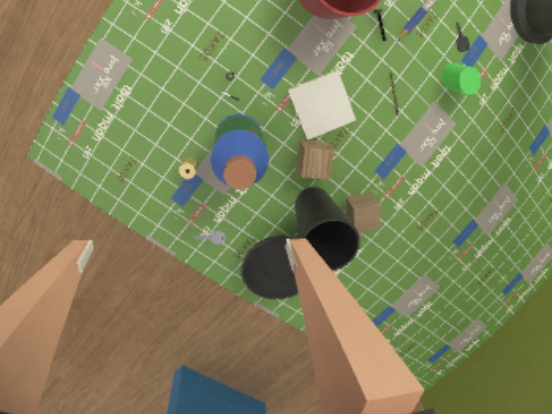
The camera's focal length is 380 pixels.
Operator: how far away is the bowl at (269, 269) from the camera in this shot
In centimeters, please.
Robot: Estimated at 55.8 centimeters.
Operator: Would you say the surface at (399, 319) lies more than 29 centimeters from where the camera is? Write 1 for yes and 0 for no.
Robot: 1
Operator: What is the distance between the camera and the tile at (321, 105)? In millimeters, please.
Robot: It's about 458 millimeters away.
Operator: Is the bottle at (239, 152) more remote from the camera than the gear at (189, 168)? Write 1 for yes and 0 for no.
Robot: 0
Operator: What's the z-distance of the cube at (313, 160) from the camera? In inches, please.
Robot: Estimated at 18.0 inches.
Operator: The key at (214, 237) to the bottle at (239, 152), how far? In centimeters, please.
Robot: Around 19.8 centimeters, point to point.
